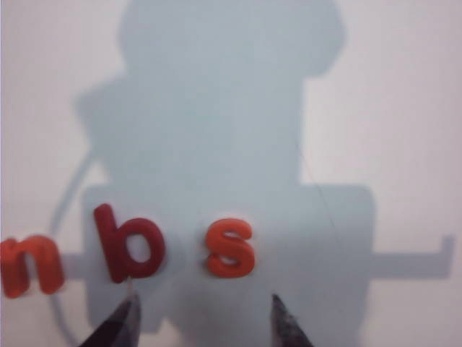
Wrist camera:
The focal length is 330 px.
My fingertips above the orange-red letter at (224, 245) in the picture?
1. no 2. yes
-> 1.
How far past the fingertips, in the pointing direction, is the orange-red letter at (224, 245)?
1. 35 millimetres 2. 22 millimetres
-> 1.
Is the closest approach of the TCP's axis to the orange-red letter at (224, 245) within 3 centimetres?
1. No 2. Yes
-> 2.
